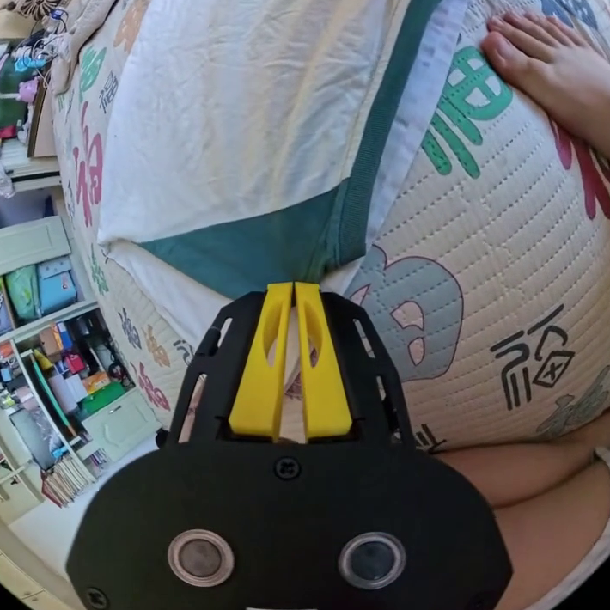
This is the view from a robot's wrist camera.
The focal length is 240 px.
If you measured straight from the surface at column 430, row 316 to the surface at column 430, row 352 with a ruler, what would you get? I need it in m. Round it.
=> 0.02 m.
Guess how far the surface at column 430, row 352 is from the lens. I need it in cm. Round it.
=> 12 cm.
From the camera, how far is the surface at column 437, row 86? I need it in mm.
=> 64 mm.
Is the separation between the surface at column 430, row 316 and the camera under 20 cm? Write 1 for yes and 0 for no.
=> 1
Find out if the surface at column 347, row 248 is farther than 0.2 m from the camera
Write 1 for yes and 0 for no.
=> 0
